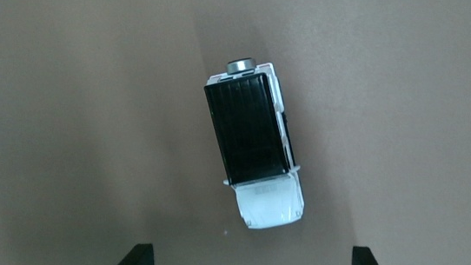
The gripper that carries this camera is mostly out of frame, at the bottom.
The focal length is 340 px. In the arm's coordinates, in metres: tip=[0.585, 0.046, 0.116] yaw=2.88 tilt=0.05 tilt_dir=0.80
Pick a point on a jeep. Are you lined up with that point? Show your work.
Jeep: pixel (253, 147)
Where the gripper would land: (265, 193)
Offset right in the image ≈ -0.007 m
Offset up in the image ≈ 0.037 m
Image right, in the arm's axes = (cos(yaw), sin(yaw)) = (cos(2.88), sin(2.88)) = (-0.966, 0.259)
Image up, in the arm's axes = (-sin(yaw), cos(yaw)) = (-0.259, -0.966)
Move = offset right × image right + offset up × image up = -0.007 × (-0.966, 0.259) + 0.037 × (-0.259, -0.966) = (-0.003, -0.038) m
Goal = tip + move = (0.585, 0.046) + (-0.003, -0.038) = (0.582, 0.008) m
Length of the move = √((-0.003)² + (-0.038)²) = 0.038 m
Lined up (within 0.02 m)? 0.038 ≥ 0.02, so no
